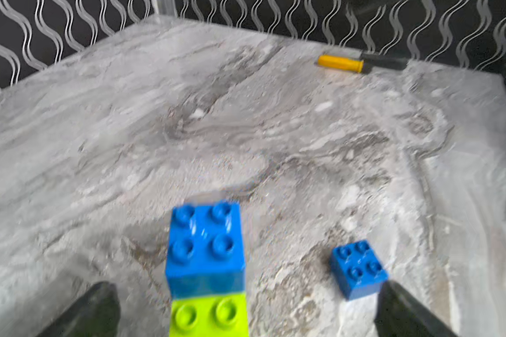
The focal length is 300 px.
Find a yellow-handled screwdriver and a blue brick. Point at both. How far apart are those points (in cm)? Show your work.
Yellow-handled screwdriver: at (370, 60), depth ≈ 50.5 cm
Blue brick: at (205, 260), depth ≈ 11.2 cm
Difference in the image plane ≈ 27.5 cm
Depth difference = 50.5 − 11.2 = 39.3 cm
Straight-line distance = √(difference in the image plane² + depth difference²) = √(27.5² + 39.3²) = 48.0 cm
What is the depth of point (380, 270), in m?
0.223
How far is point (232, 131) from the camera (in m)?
0.383
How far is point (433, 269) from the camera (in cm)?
24.5
